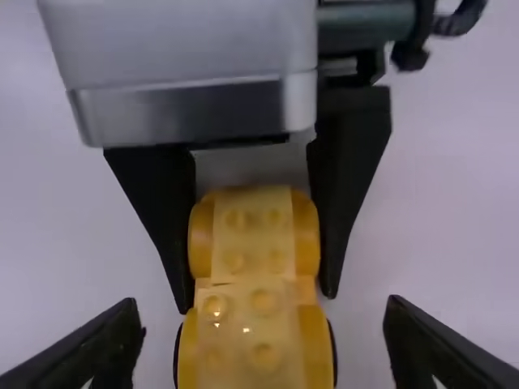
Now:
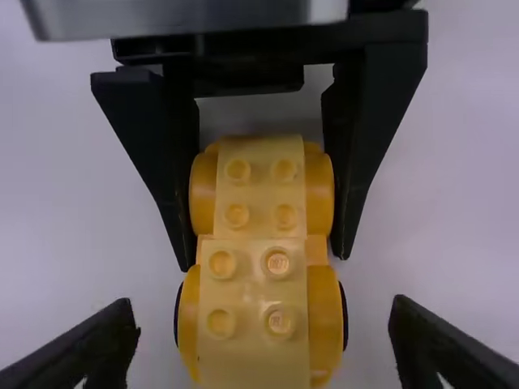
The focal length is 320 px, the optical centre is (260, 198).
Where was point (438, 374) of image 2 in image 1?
on the gripper
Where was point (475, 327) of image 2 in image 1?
hidden
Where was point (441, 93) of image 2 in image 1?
[403, 147]
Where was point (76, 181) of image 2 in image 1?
[66, 223]
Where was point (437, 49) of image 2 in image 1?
[399, 107]
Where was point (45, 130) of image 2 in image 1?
[41, 175]
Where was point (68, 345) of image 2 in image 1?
on the gripper
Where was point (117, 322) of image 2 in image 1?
on the gripper
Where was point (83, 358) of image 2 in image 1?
on the gripper
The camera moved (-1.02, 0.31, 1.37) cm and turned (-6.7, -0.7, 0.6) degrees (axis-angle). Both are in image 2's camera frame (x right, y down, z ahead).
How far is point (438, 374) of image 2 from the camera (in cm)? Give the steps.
Same point in image 1: it moves with the camera, so can't triangulate
Depth ≈ 7.4 cm
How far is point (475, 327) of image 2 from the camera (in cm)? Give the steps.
Same point in image 1: hidden, so can't triangulate
Depth ≈ 13.3 cm
